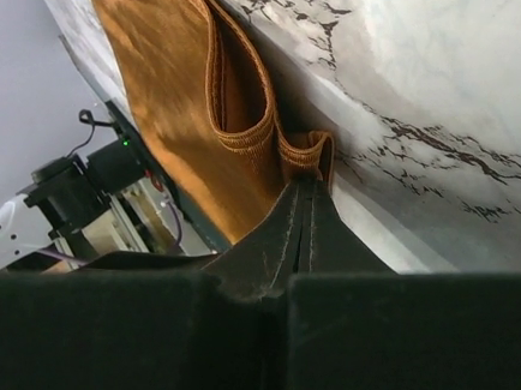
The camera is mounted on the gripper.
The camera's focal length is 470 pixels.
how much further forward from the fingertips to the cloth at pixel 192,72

3.0 in along the approach axis.

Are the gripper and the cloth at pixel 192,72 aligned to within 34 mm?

No.

